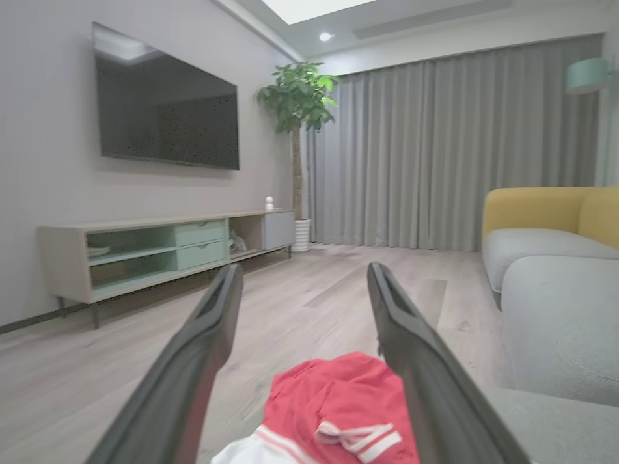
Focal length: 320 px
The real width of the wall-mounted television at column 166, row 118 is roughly 0.7 m.
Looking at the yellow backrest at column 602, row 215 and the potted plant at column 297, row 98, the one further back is the potted plant.
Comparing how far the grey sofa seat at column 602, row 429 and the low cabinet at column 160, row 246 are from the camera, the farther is the low cabinet.
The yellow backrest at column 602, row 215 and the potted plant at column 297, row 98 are 2.6 m apart.
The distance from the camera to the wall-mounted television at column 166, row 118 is 2.1 m.
